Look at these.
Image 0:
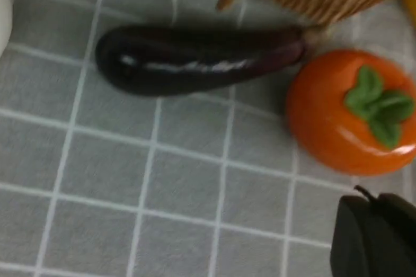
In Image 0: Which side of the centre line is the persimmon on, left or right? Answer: right
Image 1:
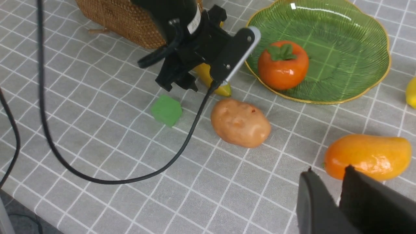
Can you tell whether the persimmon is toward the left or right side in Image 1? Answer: right
